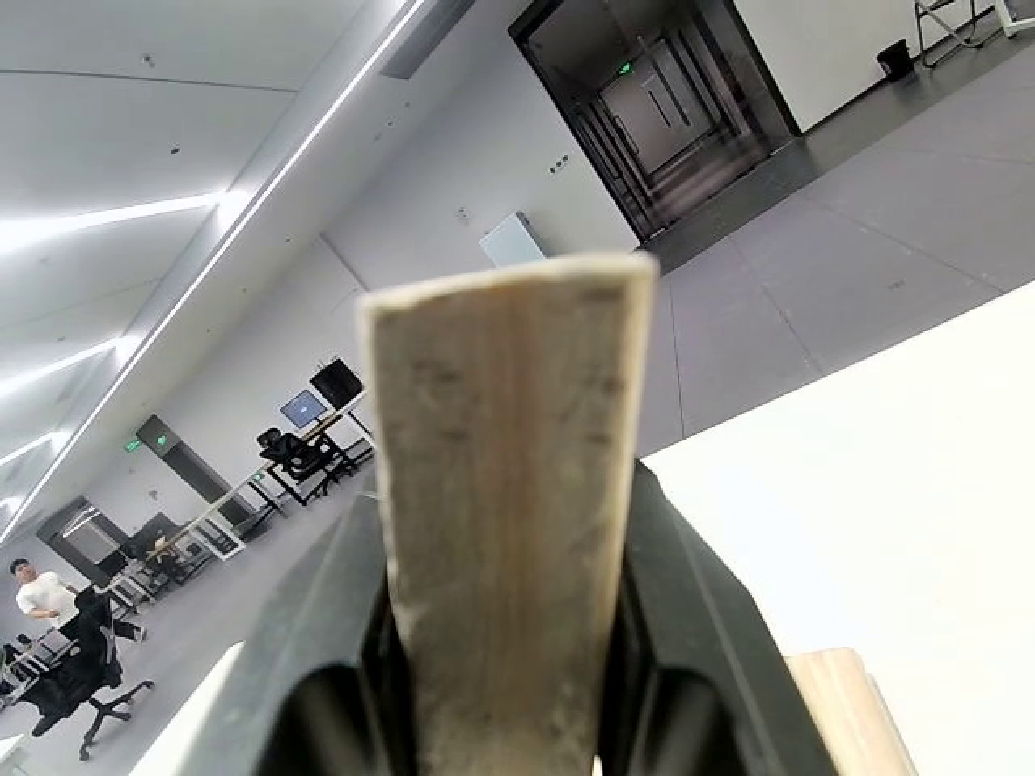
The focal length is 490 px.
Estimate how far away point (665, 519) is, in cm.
6.3
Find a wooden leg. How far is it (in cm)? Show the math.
Pixel: (508, 372)
Edges: (382, 515), (626, 515)
Size in the image = 626 − 382 = 244 px
Real size ≈ 2.7 cm
Distance from the camera = focal length × real size / size in the image = 490 × 2.7 / 244 = 5.4 cm
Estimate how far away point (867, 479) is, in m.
0.293
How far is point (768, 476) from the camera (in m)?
0.345
